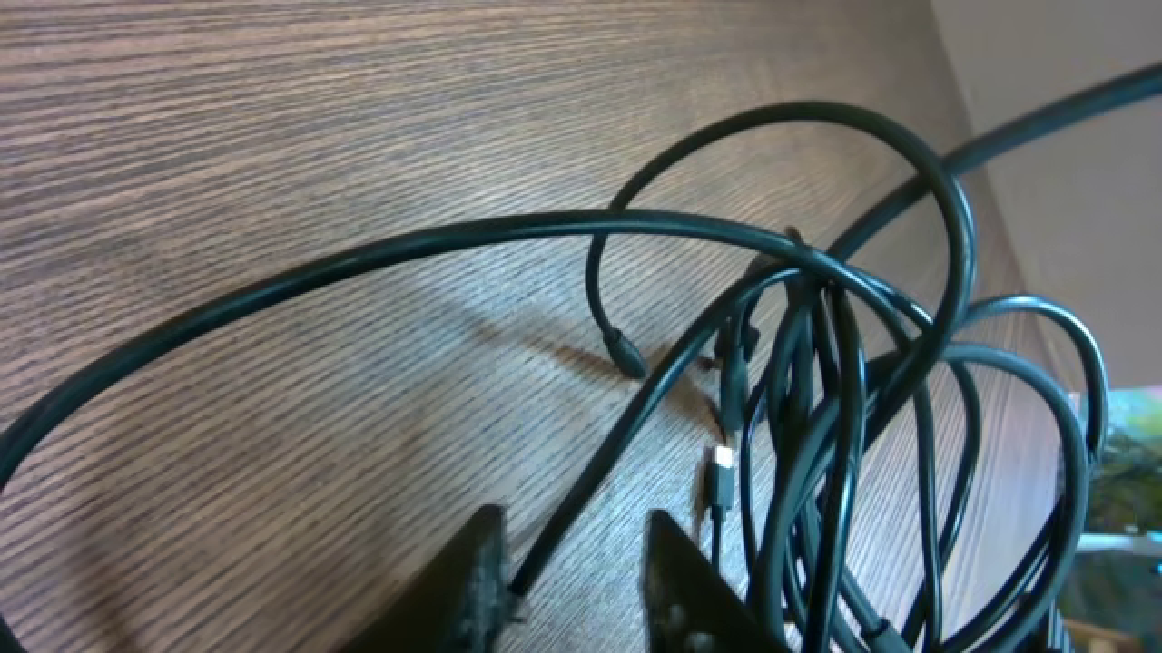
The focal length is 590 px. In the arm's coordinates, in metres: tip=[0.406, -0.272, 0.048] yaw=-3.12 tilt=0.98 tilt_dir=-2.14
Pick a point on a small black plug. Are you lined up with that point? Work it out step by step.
Small black plug: at (627, 356)
Going straight down, the gripper lands at: (407, 526)
Gap right in the image ≈ 0.068 m
Gap up in the image ≈ 0.054 m
Image right, in the arm's axes = (cos(yaw), sin(yaw)) = (cos(-3.12), sin(-3.12)) = (-1.000, -0.022)
Image up, in the arm's axes = (-sin(yaw), cos(yaw)) = (0.022, -1.000)
Move = gap right × image right + gap up × image up = 0.068 × (-1.000, -0.022) + 0.054 × (0.022, -1.000) = (-0.067, -0.055) m
New position = tip + move = (0.406, -0.272) + (-0.067, -0.055) = (0.339, -0.327) m
Distance to move = √((-0.067)² + (-0.055)²) = 0.087 m
Lined up (within 0.02 m)? 0.087 ≥ 0.02, so no
